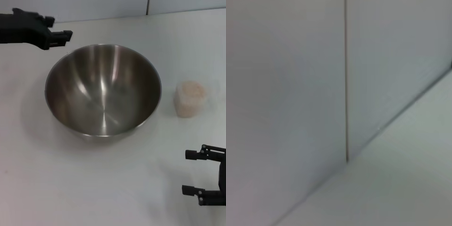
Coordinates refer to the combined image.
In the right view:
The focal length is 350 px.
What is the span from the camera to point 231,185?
0.346m

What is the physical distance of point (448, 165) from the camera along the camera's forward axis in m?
0.503

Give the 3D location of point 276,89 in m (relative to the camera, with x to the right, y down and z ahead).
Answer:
(-0.063, -0.024, 0.349)

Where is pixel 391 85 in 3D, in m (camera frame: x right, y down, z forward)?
(0.083, -0.044, 0.557)

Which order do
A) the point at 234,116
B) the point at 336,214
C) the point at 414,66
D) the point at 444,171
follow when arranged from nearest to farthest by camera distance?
the point at 234,116 < the point at 336,214 < the point at 444,171 < the point at 414,66

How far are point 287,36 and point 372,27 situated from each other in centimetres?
15.5

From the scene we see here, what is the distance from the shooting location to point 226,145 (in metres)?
0.322

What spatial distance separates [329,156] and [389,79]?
159 millimetres

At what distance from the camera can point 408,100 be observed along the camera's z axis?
63.4cm

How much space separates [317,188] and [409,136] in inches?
7.20

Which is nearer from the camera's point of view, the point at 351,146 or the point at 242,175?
the point at 242,175

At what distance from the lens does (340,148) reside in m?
0.490

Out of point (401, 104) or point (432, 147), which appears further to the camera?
point (401, 104)

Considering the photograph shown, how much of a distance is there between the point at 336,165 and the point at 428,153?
0.144 meters

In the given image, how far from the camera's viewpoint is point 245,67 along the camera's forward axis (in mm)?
311

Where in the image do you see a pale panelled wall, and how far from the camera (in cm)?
(275, 97), 35.3 cm

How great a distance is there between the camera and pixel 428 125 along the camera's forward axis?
1.934 ft

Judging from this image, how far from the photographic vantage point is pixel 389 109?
1.895ft
